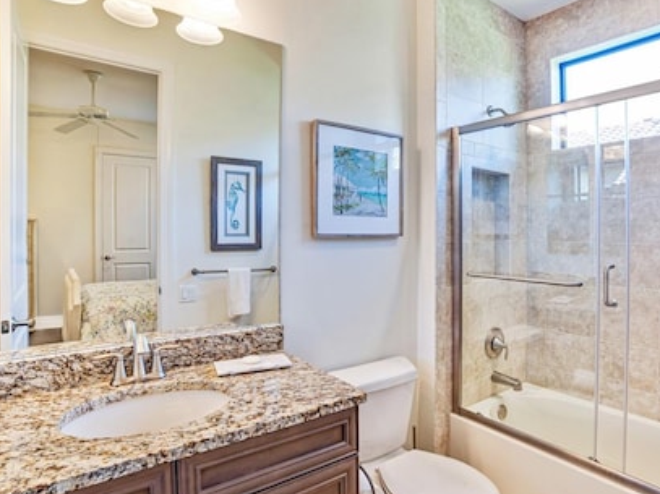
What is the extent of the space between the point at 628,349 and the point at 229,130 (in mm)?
2151

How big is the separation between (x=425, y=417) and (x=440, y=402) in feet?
0.35

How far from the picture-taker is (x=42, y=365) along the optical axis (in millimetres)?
1277

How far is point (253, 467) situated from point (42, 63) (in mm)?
1255

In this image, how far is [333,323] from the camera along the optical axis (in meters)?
1.78

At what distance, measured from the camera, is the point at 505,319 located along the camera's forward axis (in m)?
2.20

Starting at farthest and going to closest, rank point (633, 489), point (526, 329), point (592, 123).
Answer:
point (526, 329), point (592, 123), point (633, 489)

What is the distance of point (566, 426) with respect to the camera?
1.95 metres

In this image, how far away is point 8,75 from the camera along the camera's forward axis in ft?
4.11

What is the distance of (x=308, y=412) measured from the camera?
43.0 inches

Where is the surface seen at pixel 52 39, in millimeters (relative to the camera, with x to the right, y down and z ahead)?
(-782, -599, 1309)

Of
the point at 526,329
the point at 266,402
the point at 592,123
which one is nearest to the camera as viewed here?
the point at 266,402

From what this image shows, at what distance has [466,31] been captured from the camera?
209 centimetres

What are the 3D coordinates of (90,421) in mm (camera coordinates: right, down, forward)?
(-606, 452, 1176)

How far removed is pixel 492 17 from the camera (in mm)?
2239

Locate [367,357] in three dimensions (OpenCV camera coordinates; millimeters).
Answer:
(183, 500, 1883)

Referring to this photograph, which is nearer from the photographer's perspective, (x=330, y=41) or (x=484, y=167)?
(x=330, y=41)

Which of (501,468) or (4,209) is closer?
(4,209)

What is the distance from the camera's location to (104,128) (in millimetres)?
1357

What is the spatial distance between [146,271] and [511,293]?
5.92ft

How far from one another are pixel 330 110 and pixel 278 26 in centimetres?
36

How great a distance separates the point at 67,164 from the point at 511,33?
2356 millimetres
